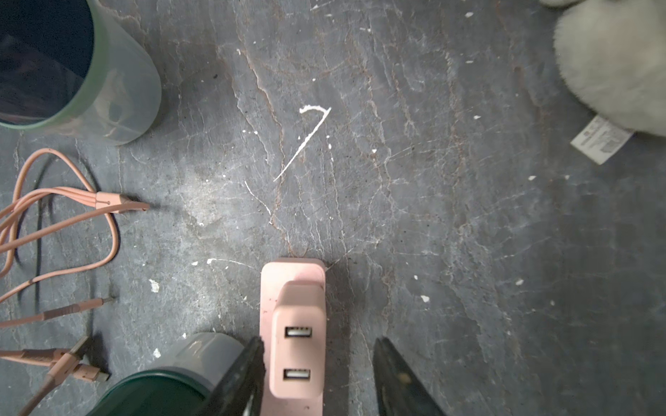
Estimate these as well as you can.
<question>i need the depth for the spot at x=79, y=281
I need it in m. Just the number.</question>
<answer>0.189</answer>
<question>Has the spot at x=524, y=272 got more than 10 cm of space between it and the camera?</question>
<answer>Yes.</answer>
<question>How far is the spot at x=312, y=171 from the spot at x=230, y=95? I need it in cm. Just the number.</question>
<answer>8.6</answer>
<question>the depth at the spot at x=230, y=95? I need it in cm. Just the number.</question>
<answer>18.8</answer>
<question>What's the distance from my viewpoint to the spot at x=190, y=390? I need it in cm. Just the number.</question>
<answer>12.6</answer>
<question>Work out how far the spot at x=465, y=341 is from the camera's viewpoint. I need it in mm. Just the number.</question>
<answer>185</answer>
